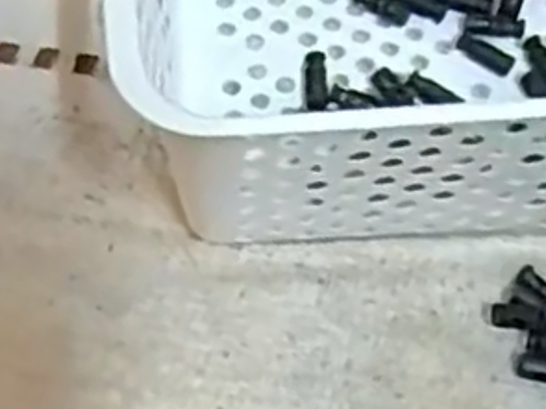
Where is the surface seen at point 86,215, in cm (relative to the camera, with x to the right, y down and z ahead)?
(-7.3, 0.4, 41.0)

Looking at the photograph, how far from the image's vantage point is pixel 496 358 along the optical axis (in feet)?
1.29

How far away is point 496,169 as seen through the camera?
1.336 feet

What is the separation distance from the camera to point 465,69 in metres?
0.44

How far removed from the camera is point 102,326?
1.285ft

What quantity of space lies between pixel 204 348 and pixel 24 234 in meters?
0.08

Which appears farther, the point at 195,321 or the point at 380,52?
the point at 380,52

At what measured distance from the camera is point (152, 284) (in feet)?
1.30

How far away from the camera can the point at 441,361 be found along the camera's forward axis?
391mm

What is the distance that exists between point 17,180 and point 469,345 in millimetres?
183

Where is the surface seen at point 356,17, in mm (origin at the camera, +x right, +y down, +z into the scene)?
(36, -80, 454)

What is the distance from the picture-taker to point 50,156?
0.42 m

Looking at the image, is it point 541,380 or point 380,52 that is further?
point 380,52

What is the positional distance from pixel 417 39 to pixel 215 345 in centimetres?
15.6

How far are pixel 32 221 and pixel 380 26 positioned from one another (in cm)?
16.8

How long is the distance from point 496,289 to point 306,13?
0.464 feet

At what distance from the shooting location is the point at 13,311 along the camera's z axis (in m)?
0.39

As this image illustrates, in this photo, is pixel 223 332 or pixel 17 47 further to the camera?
pixel 17 47

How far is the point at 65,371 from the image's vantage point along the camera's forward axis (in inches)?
15.10

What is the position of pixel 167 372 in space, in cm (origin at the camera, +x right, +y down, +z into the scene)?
(-3.8, 6.1, 38.8)

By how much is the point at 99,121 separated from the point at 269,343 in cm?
11.5
